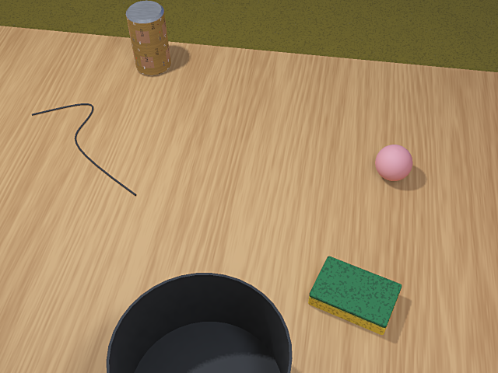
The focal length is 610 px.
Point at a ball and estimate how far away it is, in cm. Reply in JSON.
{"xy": [394, 162], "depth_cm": 92.2}
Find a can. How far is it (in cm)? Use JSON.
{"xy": [149, 37], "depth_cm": 106.4}
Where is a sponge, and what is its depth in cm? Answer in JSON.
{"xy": [355, 294], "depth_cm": 80.2}
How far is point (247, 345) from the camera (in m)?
0.783
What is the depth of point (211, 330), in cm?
79.7
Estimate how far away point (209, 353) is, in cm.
77.7
